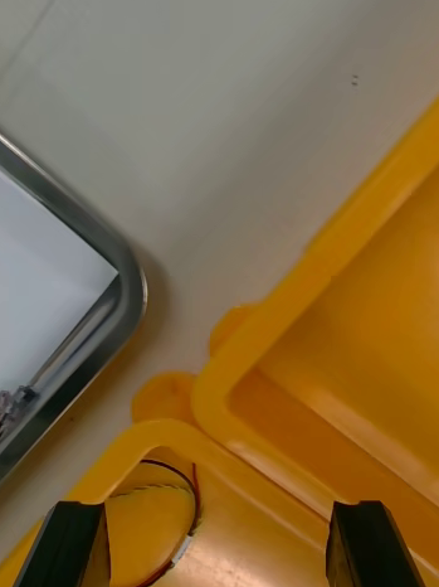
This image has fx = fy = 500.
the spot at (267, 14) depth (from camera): 9.5 in
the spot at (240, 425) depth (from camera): 9.1 in
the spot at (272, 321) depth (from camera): 8.5 in
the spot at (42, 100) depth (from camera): 9.9 in
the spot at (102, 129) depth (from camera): 10.1 in
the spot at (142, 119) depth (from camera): 10.1 in
